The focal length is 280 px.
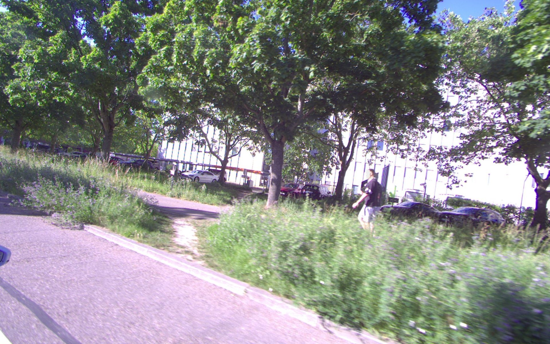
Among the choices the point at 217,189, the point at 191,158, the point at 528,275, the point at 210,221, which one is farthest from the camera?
the point at 191,158

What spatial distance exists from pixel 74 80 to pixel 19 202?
780 centimetres

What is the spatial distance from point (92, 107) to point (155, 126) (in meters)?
18.1

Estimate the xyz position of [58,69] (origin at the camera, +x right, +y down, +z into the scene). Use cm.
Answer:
(-974, -473, 1263)

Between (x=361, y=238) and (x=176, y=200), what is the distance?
847cm

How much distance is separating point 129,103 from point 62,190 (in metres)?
16.3

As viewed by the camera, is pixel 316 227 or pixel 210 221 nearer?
pixel 316 227

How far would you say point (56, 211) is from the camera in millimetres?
6031

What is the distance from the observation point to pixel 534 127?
726 cm

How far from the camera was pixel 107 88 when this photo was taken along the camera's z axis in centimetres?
1443

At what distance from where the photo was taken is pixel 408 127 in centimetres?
1150

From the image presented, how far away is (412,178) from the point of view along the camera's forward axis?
52195 mm

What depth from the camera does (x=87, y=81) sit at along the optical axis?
12442mm

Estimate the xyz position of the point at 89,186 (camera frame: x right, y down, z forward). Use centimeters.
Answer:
(-488, 17, 739)

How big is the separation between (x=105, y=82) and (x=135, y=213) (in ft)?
35.1

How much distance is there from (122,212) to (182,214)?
8.28 feet

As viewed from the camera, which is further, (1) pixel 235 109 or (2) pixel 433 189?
(2) pixel 433 189

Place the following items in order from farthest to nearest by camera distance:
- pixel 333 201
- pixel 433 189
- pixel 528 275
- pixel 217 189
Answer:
pixel 433 189 > pixel 217 189 > pixel 333 201 > pixel 528 275

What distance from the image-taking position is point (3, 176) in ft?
26.6

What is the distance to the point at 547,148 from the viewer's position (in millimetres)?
9183

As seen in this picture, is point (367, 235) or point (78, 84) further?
point (78, 84)

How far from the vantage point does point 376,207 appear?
721 centimetres

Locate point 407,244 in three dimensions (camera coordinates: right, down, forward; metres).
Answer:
(2.06, 0.98, 4.43)
